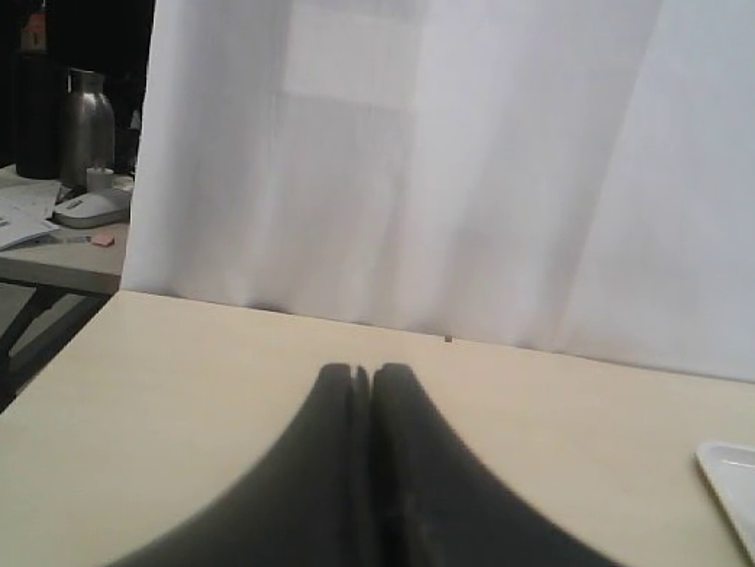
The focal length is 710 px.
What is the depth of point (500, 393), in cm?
62.7
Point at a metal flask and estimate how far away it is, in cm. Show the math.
Position in the image: (86, 134)
Opposite edges: (86, 71), (86, 171)
Size in the image = 171 − 71 = 100 px
Actual size ≈ 13.2 cm
Distance = focal length × actual size ÷ size in the image = 710 × 13.2 ÷ 100 = 93.7 cm
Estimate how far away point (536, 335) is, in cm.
71.3
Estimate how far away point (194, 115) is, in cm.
64.1
